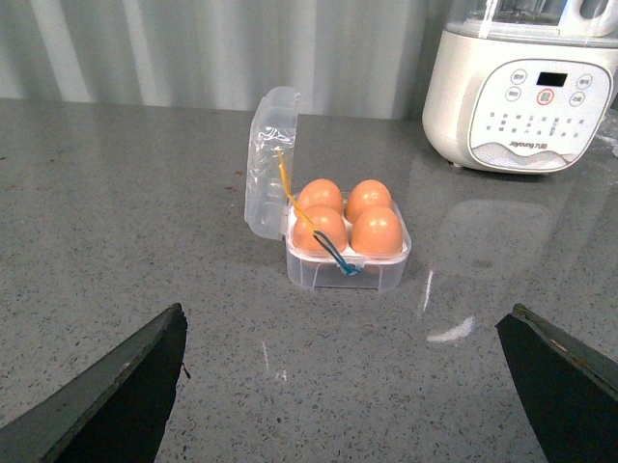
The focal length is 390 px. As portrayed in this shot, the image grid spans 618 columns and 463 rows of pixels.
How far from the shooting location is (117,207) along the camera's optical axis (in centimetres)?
40.1

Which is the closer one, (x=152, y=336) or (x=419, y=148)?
(x=152, y=336)

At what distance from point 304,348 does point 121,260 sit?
0.18m

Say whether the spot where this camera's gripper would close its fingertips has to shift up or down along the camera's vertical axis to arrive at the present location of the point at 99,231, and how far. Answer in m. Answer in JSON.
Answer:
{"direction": "up", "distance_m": 0.027}

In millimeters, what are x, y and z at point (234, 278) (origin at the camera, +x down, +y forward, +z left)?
(33, 312, 60)

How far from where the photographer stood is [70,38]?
0.67 m

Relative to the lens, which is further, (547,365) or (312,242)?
(312,242)

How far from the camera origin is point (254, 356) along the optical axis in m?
0.25

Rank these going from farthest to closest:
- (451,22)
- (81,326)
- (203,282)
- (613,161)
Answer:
(613,161) → (451,22) → (203,282) → (81,326)

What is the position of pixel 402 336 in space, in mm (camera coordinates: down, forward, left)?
(69, 269, -65)

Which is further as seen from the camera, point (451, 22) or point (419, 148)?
point (419, 148)

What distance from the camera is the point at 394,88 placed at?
2.330 ft

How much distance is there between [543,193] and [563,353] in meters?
0.47

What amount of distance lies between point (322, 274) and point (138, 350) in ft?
0.72

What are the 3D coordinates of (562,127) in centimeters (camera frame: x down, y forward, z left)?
(-13.1, 45.5, -30.3)

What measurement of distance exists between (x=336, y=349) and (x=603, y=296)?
0.23m

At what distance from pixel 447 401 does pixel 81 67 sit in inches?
31.46

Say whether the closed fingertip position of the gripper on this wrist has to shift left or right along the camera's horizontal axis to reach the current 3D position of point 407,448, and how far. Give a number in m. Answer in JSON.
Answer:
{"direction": "right", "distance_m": 0.044}

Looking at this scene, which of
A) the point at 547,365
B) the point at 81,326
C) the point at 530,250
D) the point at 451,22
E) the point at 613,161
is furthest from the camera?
the point at 613,161

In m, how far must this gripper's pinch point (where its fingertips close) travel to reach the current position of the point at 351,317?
0.18

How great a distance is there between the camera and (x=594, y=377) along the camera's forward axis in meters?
0.07

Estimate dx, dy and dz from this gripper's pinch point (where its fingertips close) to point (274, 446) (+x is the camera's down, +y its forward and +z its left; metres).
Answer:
(0.088, 0.098, 0.026)

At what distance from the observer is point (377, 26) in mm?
656

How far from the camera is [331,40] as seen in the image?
671mm

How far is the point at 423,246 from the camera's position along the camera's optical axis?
36.8 centimetres

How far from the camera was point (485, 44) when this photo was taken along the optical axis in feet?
1.43

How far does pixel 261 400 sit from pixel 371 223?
0.15m
